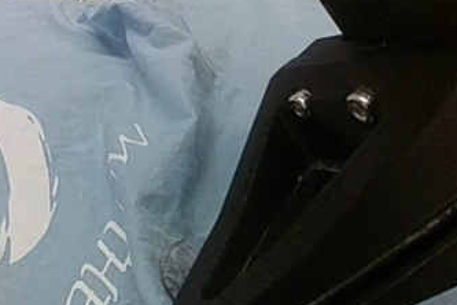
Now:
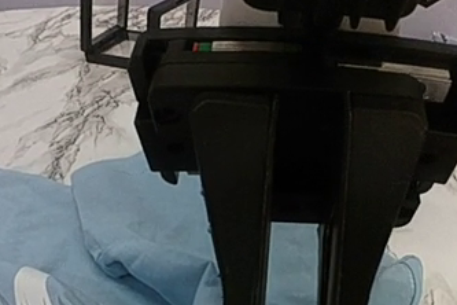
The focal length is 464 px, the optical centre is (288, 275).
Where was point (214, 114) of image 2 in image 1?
moved
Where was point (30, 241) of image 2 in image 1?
[30, 69]
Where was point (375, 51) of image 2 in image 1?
moved
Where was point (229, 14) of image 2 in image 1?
out of view
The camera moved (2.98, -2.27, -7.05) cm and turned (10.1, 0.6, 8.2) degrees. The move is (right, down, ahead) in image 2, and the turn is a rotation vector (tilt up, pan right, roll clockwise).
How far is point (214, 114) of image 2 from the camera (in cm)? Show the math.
Match in image 1: it moved, so can't triangulate
Depth: about 10.7 cm
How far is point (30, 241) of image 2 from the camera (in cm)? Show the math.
Match in image 1: (30, 69)
Lens distortion: too large to triangulate
Depth: about 25.7 cm
